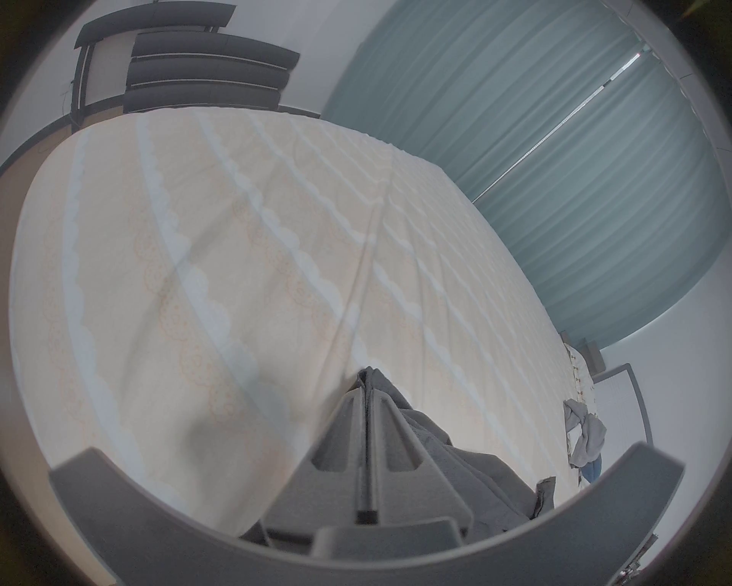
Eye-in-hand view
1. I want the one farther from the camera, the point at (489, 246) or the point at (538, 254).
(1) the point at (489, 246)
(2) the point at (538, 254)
2
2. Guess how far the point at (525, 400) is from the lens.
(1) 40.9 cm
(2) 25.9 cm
2
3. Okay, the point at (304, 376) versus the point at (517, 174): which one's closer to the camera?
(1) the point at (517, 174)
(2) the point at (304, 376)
2
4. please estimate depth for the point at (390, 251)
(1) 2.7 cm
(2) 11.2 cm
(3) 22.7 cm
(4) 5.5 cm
3
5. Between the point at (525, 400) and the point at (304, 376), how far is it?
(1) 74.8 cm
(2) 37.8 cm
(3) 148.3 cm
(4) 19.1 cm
2
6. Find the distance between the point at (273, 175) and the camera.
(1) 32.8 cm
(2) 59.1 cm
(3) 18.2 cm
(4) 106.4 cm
3
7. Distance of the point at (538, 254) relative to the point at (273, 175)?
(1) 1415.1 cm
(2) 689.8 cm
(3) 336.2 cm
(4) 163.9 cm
4
